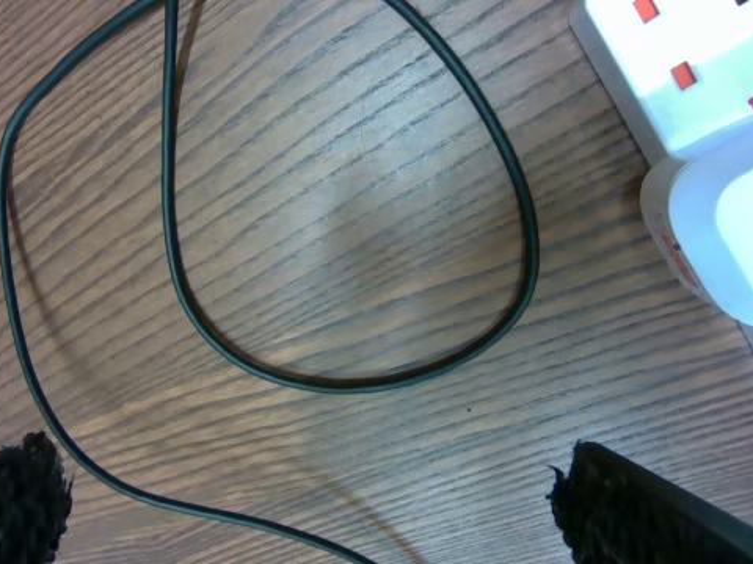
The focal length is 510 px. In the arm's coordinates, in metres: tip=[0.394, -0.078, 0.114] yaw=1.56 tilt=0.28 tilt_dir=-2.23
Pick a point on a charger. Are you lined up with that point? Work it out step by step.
Charger: at (344, 383)
Going straight down, the gripper lands at: (391, 291)
Error right in the image ≈ -0.019 m
Error up in the image ≈ -0.043 m
Image right, in the arm's axes = (cos(yaw), sin(yaw)) = (cos(1.56), sin(1.56)) = (0.011, 1.000)
Image up, in the arm's axes = (-sin(yaw), cos(yaw)) = (-1.000, 0.011)
Move = error right × image right + error up × image up = -0.019 × (0.011, 1.000) + (-0.043) × (-1.000, 0.011) = (0.043, -0.019) m
Goal = tip + move = (0.394, -0.078) + (0.043, -0.019) = (0.437, -0.097) m
Distance to move = √(0.043² + (-0.019)²) = 0.047 m
Lined up (within 0.02 m)? 0.047 ≥ 0.02, so no
